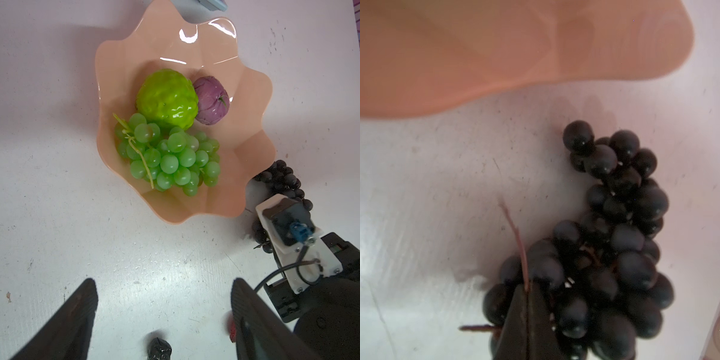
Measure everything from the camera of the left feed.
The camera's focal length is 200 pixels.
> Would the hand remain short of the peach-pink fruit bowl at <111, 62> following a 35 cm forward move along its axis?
no
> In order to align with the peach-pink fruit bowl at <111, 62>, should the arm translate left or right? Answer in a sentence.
To bring the tool in line with the peach-pink fruit bowl at <111, 62>, nudge it left.
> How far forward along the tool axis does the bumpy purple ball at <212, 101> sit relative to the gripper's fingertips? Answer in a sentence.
Along the tool axis, the bumpy purple ball at <212, 101> sits beyond the tool tip by 21.1 cm.
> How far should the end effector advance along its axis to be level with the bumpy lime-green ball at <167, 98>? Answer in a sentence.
The approach depth from the fingertips to the bumpy lime-green ball at <167, 98> is about 17.0 cm.
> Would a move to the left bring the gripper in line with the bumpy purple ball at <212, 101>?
no
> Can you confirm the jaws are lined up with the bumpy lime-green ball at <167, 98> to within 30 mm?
no
